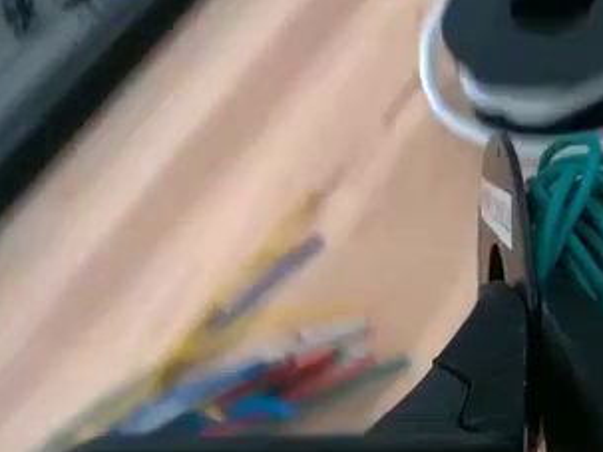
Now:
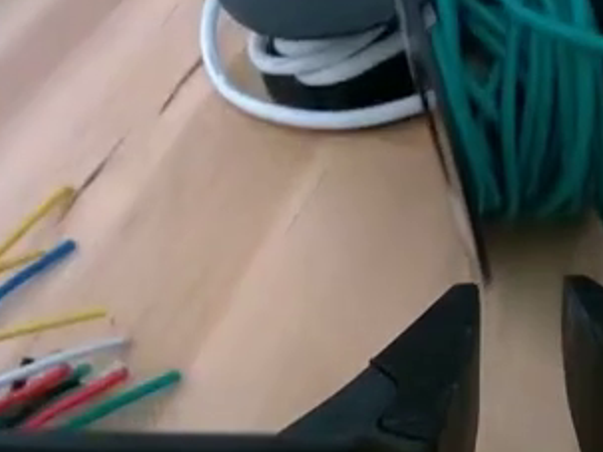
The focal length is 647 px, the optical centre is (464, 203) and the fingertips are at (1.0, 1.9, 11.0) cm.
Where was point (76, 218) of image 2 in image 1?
[322, 217]
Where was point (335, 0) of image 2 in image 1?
[540, 56]
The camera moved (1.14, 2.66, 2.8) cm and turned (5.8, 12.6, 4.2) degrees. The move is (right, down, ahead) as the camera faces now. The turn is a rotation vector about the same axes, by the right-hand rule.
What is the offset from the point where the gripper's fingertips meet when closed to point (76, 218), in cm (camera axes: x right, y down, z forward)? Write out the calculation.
In image 1: (322, 217)
Lens distortion: small
With the camera's turn undone = (322, 217) rotated by (-5.8, -12.6, -4.2) degrees = (165, 304)
Parallax in x = 165 - 76 = 89 px
Pixels from centre = 165 - 464 = -299 px
Depth = (focal length × move right - pixels from centre × move ahead) / parallax = (647 × 1.14 - (-299) × 2.8) / 89 = (737.58 - (-837.2)) / 89 = 1574.78 / 89 = 17.7 cm
Right of the camera = (x - centre x) × depth / focal length = (76 - 464) × 17.7 / 647 = -10.6 cm
Down from the camera = (y - centre y) × depth / focal length = (218 - 203) × 17.7 / 647 = 0.4 cm
Offset = (right, down, depth) - fingertips = (-10.6, 0.4, 17.7) - (1.0, 1.9, 11.0) = (-11.6, -1.5, 6.7) cm
If I closed now, would that point be between the fingertips? no
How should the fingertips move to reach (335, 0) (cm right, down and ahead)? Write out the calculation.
In image 1: (540, 56)
Lens distortion: small
With the camera's turn undone = (540, 56) rotated by (-5.8, -12.6, -4.2) degrees = (389, 124)
Parallax in y = 124 - 0 = 124 px
Pixels from centre = 124 - 203 = -79 px
Depth = (focal length × move down - pixels from centre × move ahead) / parallax = (647 × 2.66 - (-79) × 2.8) / 124 = (1721.02 - (-221.2)) / 124 = 1942.22 / 124 = 15.7 cm
Right of the camera = (x - centre x) × depth / focal length = (335 - 464) × 15.7 / 647 = -3.1 cm
Down from the camera = (y - centre y) × depth / focal length = (0 - 203) × 15.7 / 647 = -4.9 cm
Offset = (right, down, depth) - fingertips = (-3.1, -4.9, 15.7) - (1.0, 1.9, 11.0) = (-4.1, -6.8, 4.7) cm
If I closed now, would that point be between the fingertips? no
